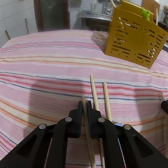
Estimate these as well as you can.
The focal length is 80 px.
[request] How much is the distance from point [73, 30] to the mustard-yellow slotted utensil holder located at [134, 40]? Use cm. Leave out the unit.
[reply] 24.7
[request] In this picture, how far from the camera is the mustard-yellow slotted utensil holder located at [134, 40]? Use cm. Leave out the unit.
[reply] 15.1
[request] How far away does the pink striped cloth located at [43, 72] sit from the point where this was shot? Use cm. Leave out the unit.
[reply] 15.8
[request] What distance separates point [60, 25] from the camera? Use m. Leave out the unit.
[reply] 1.196
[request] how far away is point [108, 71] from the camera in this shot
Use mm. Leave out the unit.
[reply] 167
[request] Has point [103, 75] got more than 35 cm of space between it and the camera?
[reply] no
